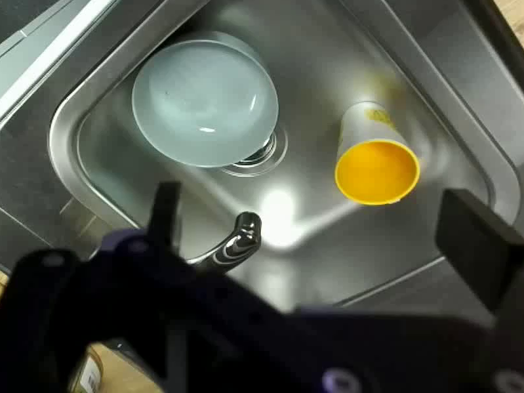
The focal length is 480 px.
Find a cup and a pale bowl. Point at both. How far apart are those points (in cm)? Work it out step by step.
Cup: pixel (377, 172), depth: about 60.7 cm
Pale bowl: pixel (203, 104), depth: about 63.9 cm
Offset across the image: about 23.7 cm
Depth offset = 63.9 - 60.7 = 3.2 cm
Distance = sqrt(offset across the image^2 + depth offset^2) = sqrt(23.7^2 + 3.2^2) = 23.9 cm
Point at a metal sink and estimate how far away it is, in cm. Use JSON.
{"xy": [311, 39], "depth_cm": 57.7}
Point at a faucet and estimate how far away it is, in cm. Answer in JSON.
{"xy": [239, 242], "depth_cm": 40.1}
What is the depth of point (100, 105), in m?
0.541
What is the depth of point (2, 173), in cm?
55.4
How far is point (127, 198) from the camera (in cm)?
62.7
